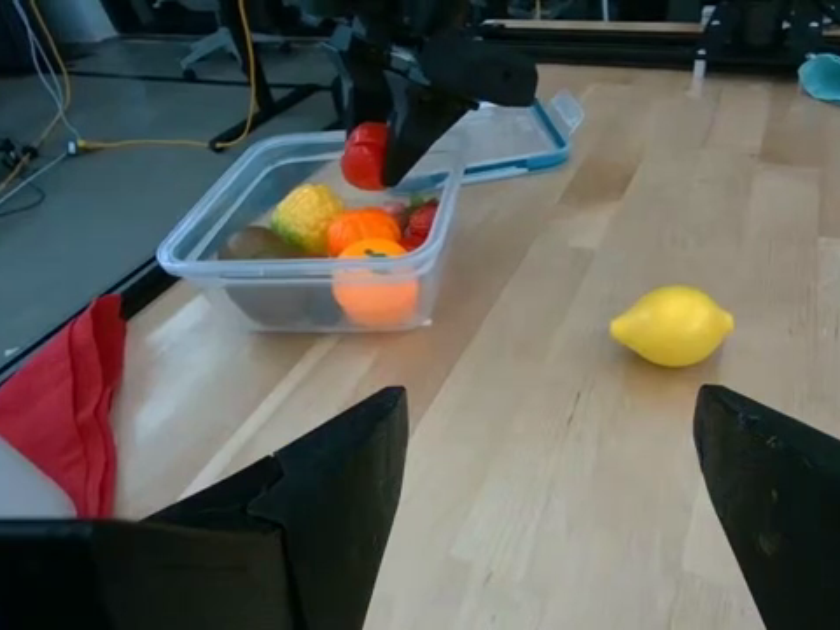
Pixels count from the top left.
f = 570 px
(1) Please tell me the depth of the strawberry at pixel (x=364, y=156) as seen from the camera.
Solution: 37.3 centimeters
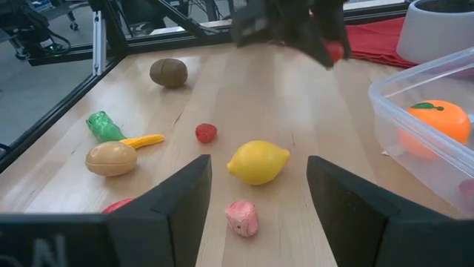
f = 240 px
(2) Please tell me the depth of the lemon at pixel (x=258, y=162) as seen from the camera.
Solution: 22.6 centimeters
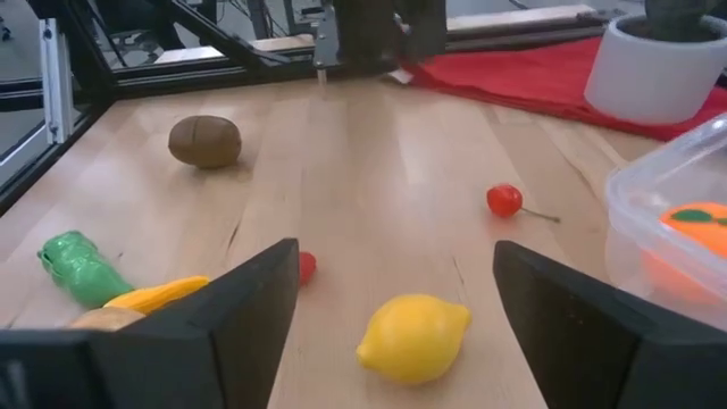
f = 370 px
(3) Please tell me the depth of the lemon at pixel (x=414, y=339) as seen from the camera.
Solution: 17.7 centimeters
